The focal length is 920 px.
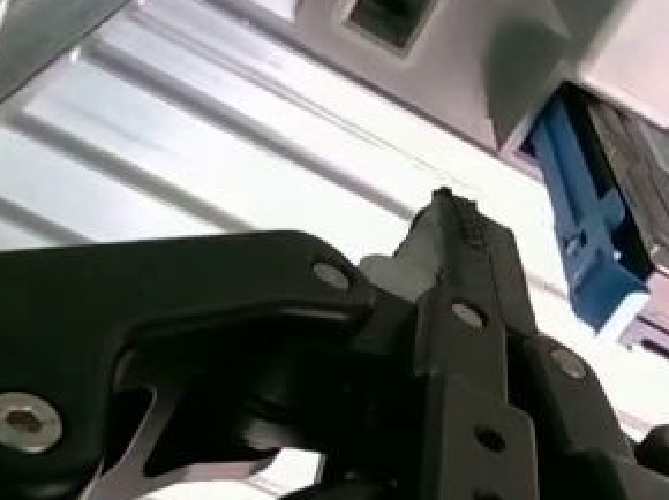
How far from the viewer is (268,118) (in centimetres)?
35.2

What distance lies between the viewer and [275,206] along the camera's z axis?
36.9 cm

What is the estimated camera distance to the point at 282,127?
0.353 metres

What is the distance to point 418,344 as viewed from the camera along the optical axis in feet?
0.362

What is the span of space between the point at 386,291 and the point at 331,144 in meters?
0.231

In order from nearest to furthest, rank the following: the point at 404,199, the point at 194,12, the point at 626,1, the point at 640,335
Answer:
1. the point at 626,1
2. the point at 640,335
3. the point at 194,12
4. the point at 404,199

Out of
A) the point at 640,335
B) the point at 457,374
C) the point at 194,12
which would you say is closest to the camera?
the point at 457,374

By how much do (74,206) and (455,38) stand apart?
0.165m

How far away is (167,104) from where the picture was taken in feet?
1.159

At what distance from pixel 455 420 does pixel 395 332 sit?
0.027 metres

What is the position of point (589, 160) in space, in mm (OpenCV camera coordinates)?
(73, -26, 258)

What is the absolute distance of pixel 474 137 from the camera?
0.345 m

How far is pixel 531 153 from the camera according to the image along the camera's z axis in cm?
30.2

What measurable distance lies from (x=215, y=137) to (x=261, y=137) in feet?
0.058

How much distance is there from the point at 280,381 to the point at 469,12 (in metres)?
0.241

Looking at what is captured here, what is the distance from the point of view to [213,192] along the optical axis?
36.8 cm

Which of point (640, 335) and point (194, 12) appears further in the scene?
point (194, 12)

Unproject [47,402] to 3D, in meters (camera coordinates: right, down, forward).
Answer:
(-0.024, 0.013, 0.078)

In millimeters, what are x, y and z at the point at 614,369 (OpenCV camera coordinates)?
(123, 52, 390)

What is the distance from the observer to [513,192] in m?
0.358

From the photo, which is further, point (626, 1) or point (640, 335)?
point (640, 335)

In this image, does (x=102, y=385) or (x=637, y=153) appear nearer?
(x=102, y=385)

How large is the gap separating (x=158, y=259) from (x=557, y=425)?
2.00 inches
